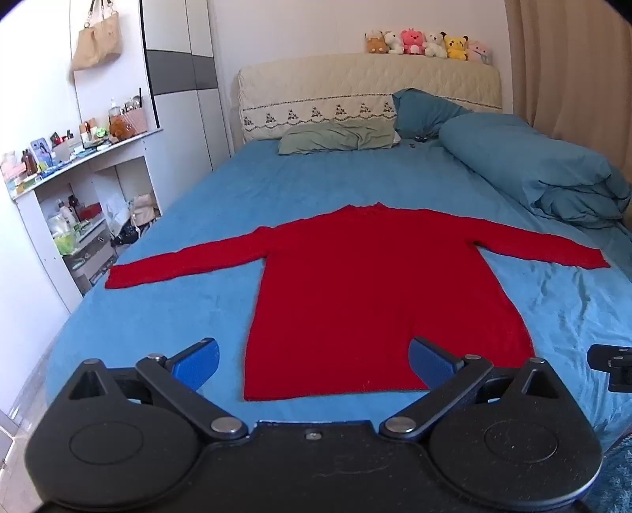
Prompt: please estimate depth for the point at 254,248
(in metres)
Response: roughly 0.65 metres

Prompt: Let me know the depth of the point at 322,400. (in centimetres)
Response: roughly 34 centimetres

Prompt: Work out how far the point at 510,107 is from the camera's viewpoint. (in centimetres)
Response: roughly 138 centimetres

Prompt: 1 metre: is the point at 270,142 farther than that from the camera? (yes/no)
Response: yes

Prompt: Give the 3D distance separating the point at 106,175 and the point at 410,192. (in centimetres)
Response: roughly 138 centimetres

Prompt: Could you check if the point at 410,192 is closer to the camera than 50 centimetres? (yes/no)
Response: no

